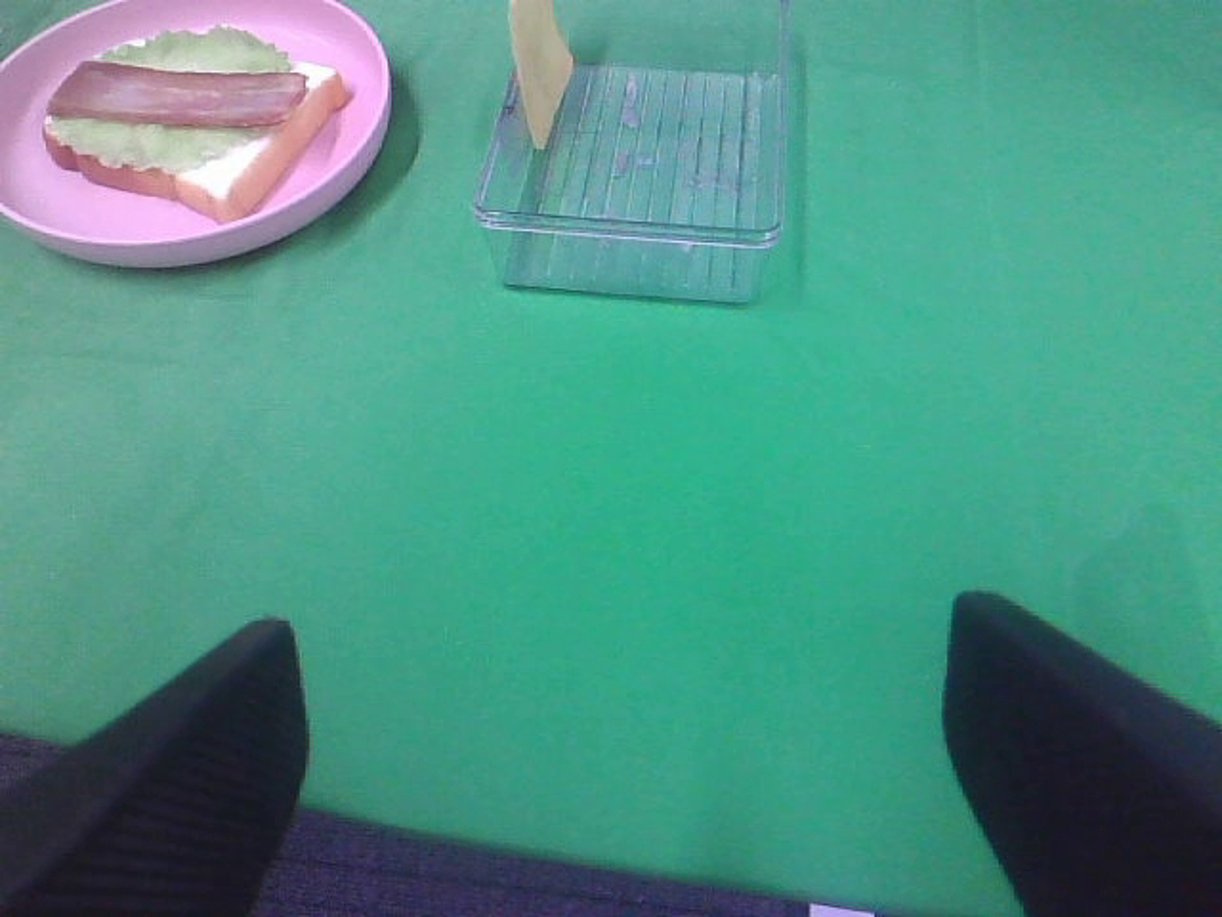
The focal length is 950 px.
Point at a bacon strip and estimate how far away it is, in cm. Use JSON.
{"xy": [107, 90], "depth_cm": 48.6}
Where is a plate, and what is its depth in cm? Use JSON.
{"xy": [79, 218], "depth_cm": 46.8}
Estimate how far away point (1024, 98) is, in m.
0.520
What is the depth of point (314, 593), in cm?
36.1
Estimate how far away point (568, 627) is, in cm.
35.1
